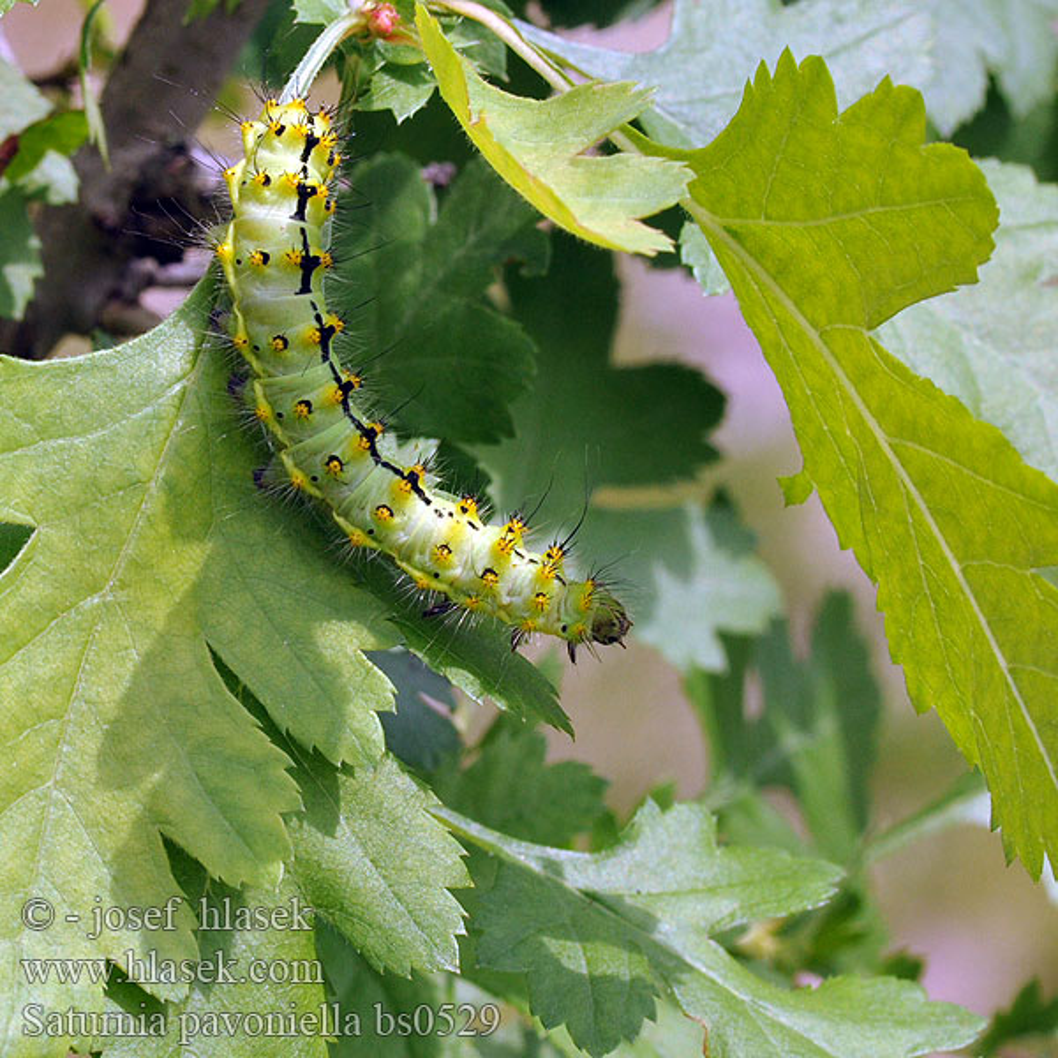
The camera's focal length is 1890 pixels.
Estimate the camera's range to the serrated green leaf at <667, 946>. [mm] Number only. Answer: 136
Estimate the camera's range to the spot at <344, 886>. [mm] Number only. Answer: 120
Estimate the camera's range to the spot at <579, 0>. [mm] Number only. Answer: 172
Estimate the camera's range to the spot at <367, 341>. [mm] Number only. Answer: 142
Estimate the camera's range to the spot at <1044, 424>. [mm] Number only. Answer: 150
